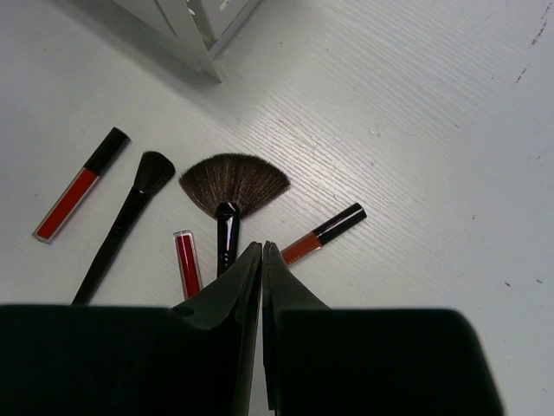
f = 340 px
- Give the depth of the point at x=182, y=237 relative to the camera.
- roughly 9.8 in
- Give the depth of the point at x=489, y=334 relative to the camera.
- roughly 9.3 in
- Give the depth of the point at x=491, y=291 relative to the camera.
- roughly 9.4 in
- Give the depth of the point at x=363, y=81 relative to the camera.
- roughly 10.2 in
- Give the depth of the point at x=178, y=229 relative to the camera.
- roughly 10.2 in
- Give the depth of the point at x=472, y=217 relative to the camera.
- roughly 9.6 in
